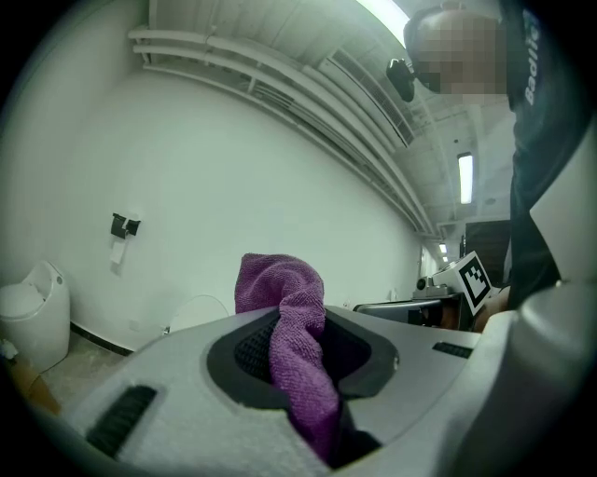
Of pixel <297, 151> and the cloth at <283, 285>, the more remote from the camera is pixel <297, 151>.
The distance from the cloth at <283, 285> to the lid at <199, 312> is 0.86m.
A straight line from pixel <348, 183> to pixel <357, 319> would be 1.93m long.
The camera is separated from pixel <370, 163> by 1.60m.
